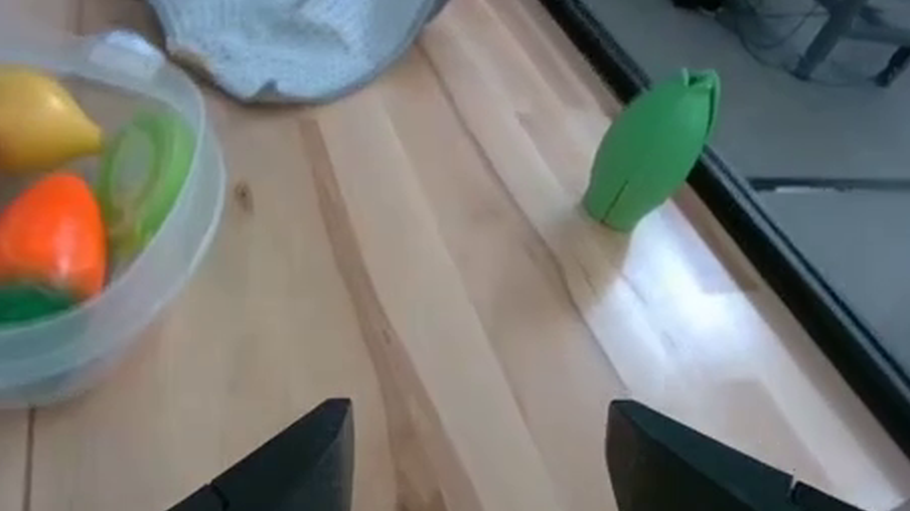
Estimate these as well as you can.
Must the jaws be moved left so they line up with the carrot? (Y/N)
Y

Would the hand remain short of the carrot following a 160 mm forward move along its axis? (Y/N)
N

